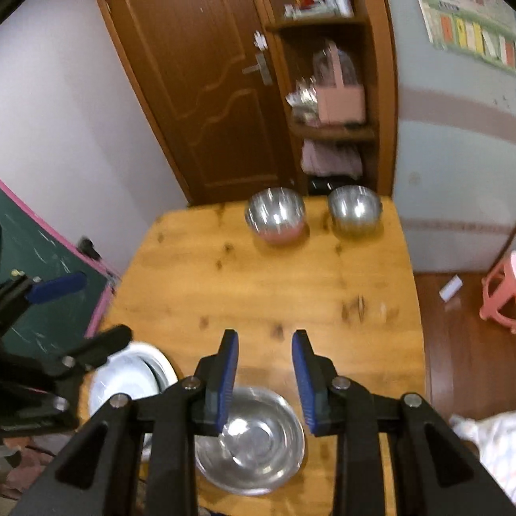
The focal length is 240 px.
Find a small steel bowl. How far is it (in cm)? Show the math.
Position in the image: (275, 212)
Edges: (245, 215), (305, 215)
Span in the image = 305 - 245 = 60 px
Physical span: about 12.2 cm
Depth = focal length * physical span / span in the image = 240 * 12.2 / 60 = 48.8 cm
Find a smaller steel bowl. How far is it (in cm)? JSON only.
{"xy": [355, 206], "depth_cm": 46.7}
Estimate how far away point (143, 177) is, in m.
1.286
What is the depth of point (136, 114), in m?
1.121
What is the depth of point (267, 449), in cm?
27.5
